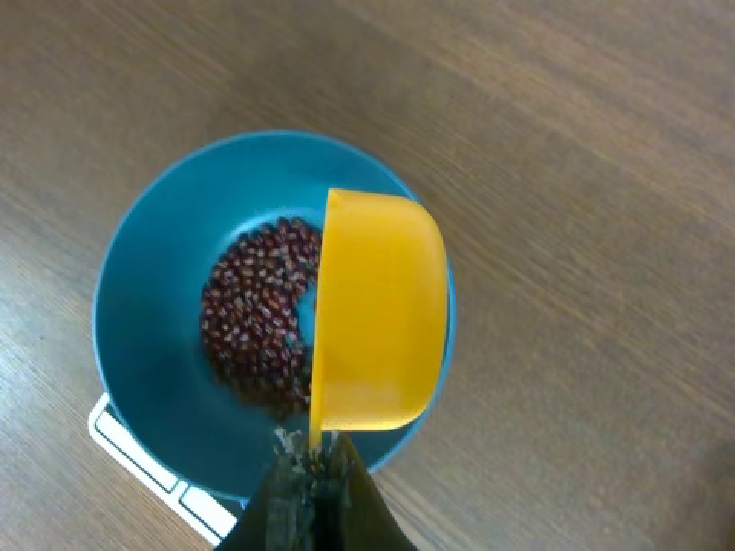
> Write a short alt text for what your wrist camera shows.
Yellow scoop over a blue bowl of dark red beans
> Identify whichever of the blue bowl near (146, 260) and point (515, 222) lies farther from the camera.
point (515, 222)
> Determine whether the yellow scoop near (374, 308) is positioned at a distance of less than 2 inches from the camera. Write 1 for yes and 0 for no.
0
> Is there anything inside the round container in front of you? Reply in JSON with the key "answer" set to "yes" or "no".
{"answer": "yes"}
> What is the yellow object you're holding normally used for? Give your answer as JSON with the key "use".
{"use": "scooping and transferring loose items"}
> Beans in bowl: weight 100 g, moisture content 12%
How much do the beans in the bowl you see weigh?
The beans in the bowl weigh 100 g.
